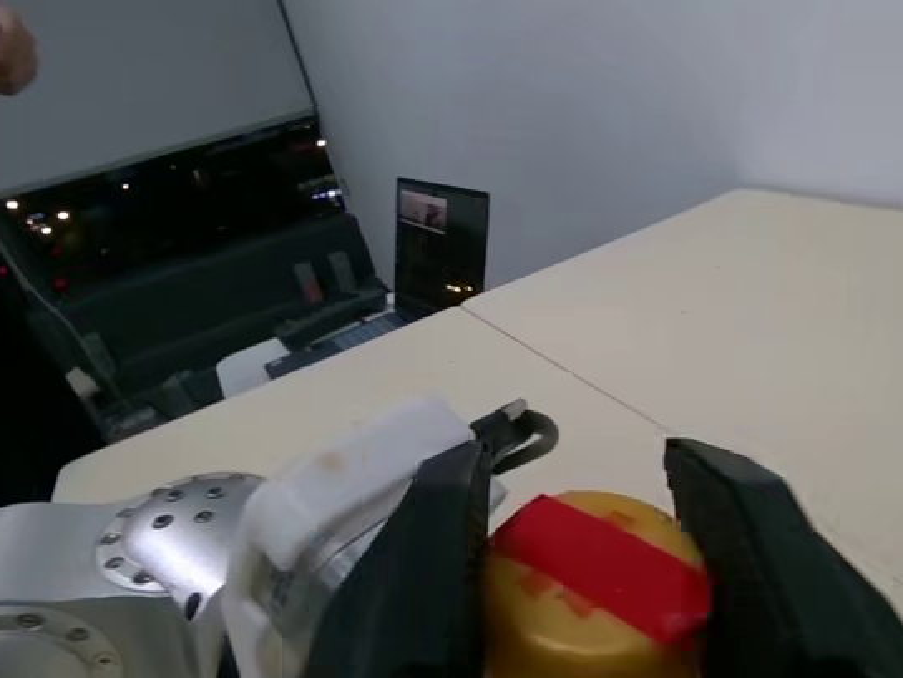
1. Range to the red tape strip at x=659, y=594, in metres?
~0.073 metres
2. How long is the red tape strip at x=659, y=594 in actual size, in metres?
~0.027 metres
